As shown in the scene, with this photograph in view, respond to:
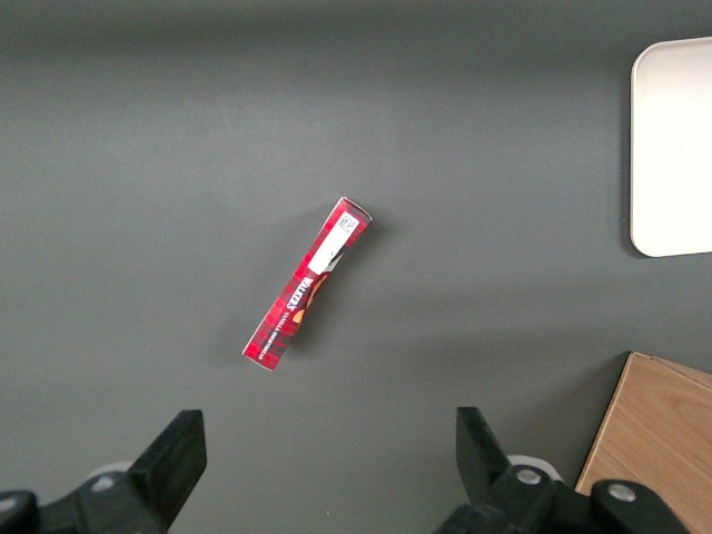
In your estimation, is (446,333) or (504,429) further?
(504,429)

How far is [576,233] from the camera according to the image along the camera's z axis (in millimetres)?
558

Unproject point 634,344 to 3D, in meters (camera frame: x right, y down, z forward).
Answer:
(0.375, 0.097, 0.583)

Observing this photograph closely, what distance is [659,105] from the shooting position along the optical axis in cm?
53.3

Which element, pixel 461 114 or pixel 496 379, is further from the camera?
pixel 496 379

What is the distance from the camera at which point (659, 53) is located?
524 millimetres

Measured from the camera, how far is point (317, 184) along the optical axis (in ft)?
1.785

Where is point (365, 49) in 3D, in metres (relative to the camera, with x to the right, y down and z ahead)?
(0.008, -0.270, 0.520)

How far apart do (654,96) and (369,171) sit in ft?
1.196

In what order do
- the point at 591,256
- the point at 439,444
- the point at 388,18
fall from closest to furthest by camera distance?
the point at 388,18
the point at 591,256
the point at 439,444

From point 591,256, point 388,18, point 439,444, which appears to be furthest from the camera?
point 439,444

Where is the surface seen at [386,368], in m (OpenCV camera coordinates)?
(0.037, 0.130, 0.586)

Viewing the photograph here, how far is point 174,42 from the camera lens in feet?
1.699

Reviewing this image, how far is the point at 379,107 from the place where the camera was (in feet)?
1.742

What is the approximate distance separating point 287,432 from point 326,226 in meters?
0.301

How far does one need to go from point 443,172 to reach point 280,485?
0.485 meters

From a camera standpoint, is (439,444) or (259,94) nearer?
(259,94)

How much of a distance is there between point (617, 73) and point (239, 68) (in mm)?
464

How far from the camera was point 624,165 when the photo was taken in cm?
54.6

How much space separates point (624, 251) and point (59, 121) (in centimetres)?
73.8

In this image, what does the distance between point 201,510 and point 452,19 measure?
73.9cm

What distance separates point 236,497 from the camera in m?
0.613

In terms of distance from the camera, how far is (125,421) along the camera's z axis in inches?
23.28
